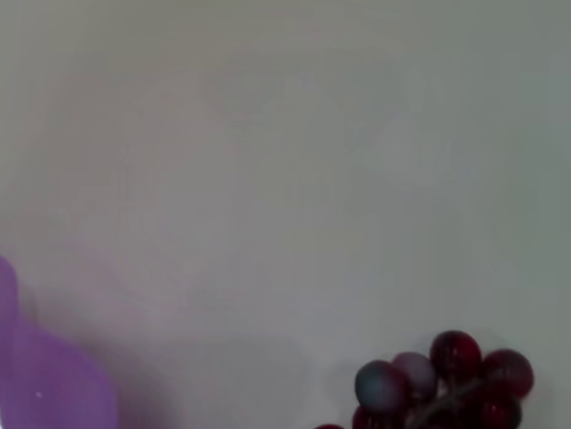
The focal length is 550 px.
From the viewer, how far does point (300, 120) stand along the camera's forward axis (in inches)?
11.97

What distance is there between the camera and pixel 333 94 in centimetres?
31.0

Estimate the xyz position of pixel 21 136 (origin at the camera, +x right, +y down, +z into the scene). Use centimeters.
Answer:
(-14.8, -4.4, 31.7)

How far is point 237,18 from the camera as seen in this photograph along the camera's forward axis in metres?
0.341

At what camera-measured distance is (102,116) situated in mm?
317

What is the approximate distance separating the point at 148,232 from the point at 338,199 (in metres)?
0.098

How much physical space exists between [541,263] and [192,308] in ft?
0.536

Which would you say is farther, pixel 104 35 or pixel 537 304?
pixel 104 35

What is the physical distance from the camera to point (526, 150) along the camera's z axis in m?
0.283

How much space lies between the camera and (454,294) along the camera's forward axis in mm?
253

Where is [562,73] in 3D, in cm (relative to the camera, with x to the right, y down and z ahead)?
(14.9, -7.6, 30.2)

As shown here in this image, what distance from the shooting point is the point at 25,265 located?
281 millimetres

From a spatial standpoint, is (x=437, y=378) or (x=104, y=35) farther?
(x=104, y=35)

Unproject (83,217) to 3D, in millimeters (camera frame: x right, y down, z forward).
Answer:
(-105, 1, 290)

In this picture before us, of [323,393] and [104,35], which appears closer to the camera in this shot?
[323,393]

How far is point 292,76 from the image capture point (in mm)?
318

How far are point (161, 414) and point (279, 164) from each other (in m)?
0.133

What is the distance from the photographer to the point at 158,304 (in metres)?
0.266

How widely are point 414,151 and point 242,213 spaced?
0.095 m

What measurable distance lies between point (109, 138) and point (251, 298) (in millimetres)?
125

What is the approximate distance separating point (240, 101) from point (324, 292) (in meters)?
0.121
